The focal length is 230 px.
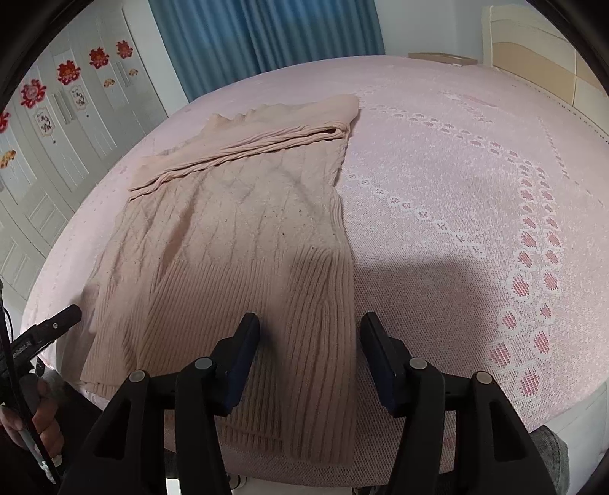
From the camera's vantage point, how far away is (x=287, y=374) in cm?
9.9

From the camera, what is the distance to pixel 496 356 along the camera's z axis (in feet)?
0.283

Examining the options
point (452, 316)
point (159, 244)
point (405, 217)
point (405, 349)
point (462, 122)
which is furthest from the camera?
point (462, 122)

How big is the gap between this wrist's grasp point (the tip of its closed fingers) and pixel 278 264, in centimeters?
4.1

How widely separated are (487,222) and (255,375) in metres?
0.187

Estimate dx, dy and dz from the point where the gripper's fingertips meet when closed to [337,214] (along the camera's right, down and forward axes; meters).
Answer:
(0.019, -0.068, 0.033)

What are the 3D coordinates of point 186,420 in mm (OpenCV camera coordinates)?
(-34, 45, 47)

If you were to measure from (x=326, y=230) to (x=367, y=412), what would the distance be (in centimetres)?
10.6

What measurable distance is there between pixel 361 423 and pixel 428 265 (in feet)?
0.321

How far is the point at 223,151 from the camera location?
267mm

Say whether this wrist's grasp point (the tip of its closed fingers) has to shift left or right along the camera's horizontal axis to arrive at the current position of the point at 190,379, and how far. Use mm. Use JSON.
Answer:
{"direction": "left", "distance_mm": 41}

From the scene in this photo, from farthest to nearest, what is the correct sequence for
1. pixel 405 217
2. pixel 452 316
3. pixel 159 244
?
pixel 159 244 → pixel 405 217 → pixel 452 316

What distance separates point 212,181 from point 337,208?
16.2cm

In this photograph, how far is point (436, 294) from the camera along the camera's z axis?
0.119m

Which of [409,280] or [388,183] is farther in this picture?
[388,183]

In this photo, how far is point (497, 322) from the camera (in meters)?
0.097

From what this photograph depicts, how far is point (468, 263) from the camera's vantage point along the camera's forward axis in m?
0.124

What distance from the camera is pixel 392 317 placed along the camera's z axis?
0.118 m

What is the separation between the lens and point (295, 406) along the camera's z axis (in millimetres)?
89

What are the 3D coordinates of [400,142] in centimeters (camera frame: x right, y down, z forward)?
(10.5, -13.3, 23.2)

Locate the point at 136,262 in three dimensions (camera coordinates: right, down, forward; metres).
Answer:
(-0.166, 0.003, 0.182)

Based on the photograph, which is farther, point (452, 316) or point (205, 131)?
point (205, 131)

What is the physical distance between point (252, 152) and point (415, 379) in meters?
0.279

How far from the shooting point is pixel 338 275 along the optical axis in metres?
0.121

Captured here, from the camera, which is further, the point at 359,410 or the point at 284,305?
the point at 284,305

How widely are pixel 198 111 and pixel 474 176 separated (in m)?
0.978

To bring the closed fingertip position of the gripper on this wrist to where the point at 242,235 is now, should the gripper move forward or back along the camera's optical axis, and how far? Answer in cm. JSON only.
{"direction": "forward", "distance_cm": 4.0}
